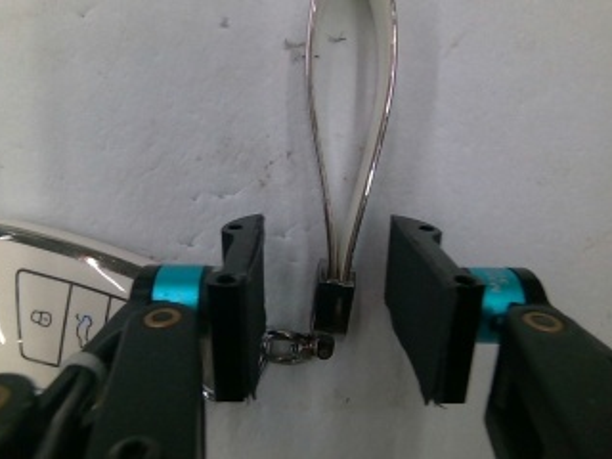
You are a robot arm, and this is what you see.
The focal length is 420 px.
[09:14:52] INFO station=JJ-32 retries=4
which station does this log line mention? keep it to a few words station JJ-32
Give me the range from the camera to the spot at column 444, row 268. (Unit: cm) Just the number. 7.4
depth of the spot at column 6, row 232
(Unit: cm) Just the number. 10.1
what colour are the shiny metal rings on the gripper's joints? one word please blue
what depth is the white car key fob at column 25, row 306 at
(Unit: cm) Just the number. 10.0
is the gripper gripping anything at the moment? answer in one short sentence no, it isn't gripping anything, though the strap's metal clasp sits between its jaws.
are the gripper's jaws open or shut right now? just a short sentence the jaws are open, with a gap between them.
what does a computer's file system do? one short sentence it organises how files are stored and found on a drive.
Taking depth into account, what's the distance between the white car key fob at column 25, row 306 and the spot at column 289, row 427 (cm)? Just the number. 7.9
